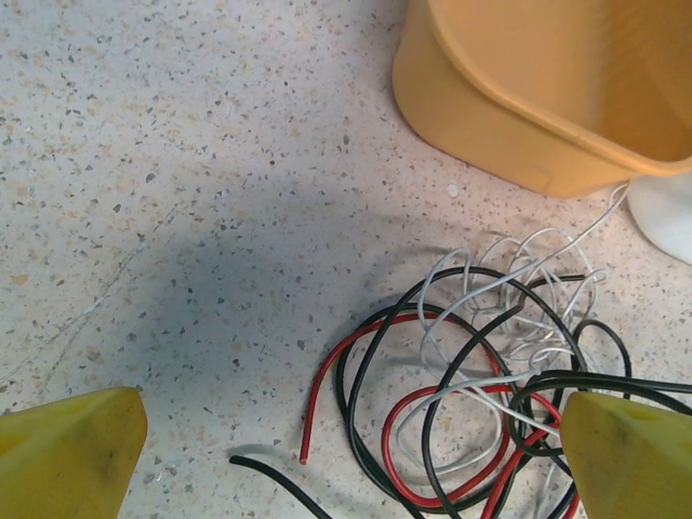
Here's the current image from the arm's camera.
Prompt: Measure how far the orange bin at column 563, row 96 sits above or below the gripper's centerline in the wrist view. Answer in cm.
Response: Relative to where the jaws point in the wrist view, the orange bin is 4.4 cm up.

Prompt: Forward distance along the approach axis, fingertips to the orange bin in cm?
Response: For the fingertips to be even with the orange bin, the arm must advance 22.4 cm.

Prompt: From the wrist camera, does the orange bin show up left or right of the gripper?
Response: Relative to the gripper, the orange bin is on the right.

